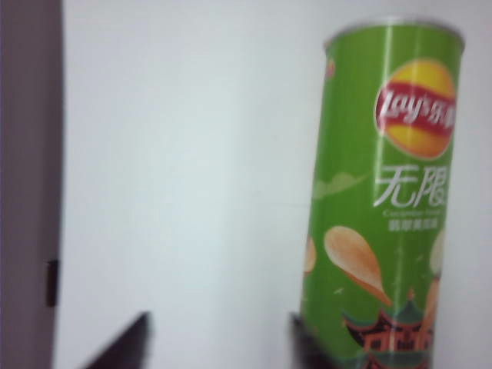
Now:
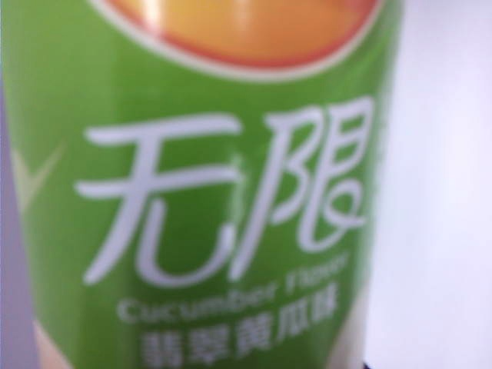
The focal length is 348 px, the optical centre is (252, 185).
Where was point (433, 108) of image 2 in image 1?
hidden
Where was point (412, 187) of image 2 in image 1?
hidden
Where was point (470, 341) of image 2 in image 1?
out of view
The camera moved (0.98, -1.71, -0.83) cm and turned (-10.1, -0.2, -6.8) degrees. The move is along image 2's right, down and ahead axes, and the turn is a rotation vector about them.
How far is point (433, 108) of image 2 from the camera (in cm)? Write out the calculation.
In image 1: hidden, so can't triangulate
Depth by eye ≈ 19.6 cm
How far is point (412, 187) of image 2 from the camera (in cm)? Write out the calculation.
In image 1: hidden, so can't triangulate
Depth by eye ≈ 20.4 cm
